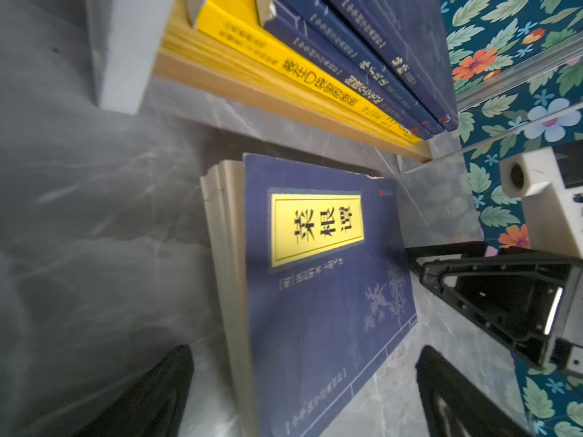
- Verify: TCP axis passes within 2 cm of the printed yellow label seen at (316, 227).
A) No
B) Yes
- A
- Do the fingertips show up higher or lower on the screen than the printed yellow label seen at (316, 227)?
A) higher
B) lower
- B
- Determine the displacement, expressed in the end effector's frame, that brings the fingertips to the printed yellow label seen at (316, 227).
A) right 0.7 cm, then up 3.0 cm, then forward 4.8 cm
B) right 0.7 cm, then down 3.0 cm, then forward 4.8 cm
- A
